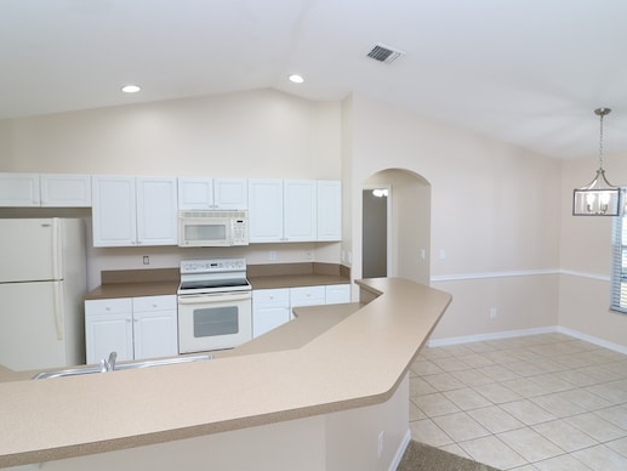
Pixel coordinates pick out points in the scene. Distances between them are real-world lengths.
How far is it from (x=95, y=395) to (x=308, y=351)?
2.28 ft

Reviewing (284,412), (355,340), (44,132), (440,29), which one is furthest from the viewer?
(44,132)

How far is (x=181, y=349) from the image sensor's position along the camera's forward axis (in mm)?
3741

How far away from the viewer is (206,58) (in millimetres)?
3150

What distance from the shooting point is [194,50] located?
2934 millimetres

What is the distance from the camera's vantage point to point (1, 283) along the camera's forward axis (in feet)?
10.2

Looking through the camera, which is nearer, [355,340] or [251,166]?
[355,340]

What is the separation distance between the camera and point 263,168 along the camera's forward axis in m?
4.51

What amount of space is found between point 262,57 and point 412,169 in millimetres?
2114

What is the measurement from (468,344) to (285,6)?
4.22 meters

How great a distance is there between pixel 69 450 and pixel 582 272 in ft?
18.5

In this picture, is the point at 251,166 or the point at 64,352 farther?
the point at 251,166

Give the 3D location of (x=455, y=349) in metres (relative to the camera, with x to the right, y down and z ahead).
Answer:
(1.76, 1.40, 4.41)

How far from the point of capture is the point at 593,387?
11.2 feet

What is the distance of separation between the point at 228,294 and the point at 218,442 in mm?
2667

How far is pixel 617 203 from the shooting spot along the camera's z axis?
2918mm

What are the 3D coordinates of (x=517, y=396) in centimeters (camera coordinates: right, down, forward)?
(187, 147, 327)

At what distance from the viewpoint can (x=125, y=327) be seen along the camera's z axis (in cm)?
359

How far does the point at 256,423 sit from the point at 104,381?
532 millimetres

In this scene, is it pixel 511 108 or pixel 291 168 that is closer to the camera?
pixel 511 108

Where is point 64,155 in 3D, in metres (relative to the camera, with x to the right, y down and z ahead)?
(-2.68, -0.86, 3.91)

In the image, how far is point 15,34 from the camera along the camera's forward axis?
2.25 meters

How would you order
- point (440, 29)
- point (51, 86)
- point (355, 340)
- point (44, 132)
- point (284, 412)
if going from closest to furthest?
point (284, 412) < point (355, 340) < point (440, 29) < point (51, 86) < point (44, 132)
